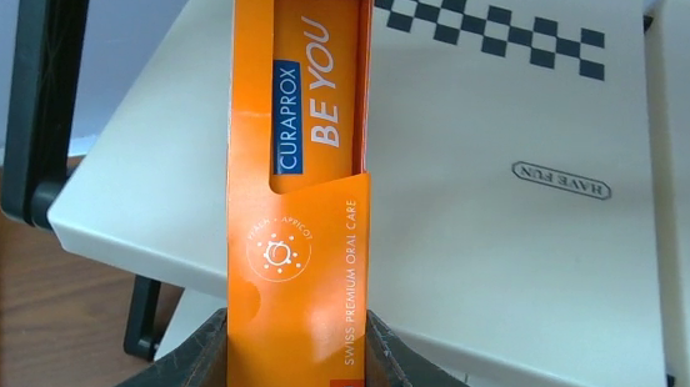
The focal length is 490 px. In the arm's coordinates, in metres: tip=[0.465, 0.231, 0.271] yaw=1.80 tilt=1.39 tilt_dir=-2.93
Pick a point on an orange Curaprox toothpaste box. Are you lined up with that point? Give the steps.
Orange Curaprox toothpaste box: pixel (298, 177)
Spot straight below the gripper: (296, 320)
Error right in the picture ≈ -0.002 m
Error up in the picture ≈ 0.024 m
Picture right, in the arm's axes = (cos(yaw), sin(yaw)) = (cos(1.80), sin(1.80)) = (-0.227, 0.974)
Picture up, in the arm's axes = (-sin(yaw), cos(yaw)) = (-0.974, -0.227)
Move = error right × picture right + error up × picture up = -0.002 × (-0.227, 0.974) + 0.024 × (-0.974, -0.227) = (-0.023, -0.007) m
New position = tip + move = (0.465, 0.231) + (-0.023, -0.007) = (0.442, 0.224) m
Length of the move = √((-0.023)² + (-0.007)²) = 0.024 m
Lined up (within 0.02 m)? 0.024 ≥ 0.02, so no
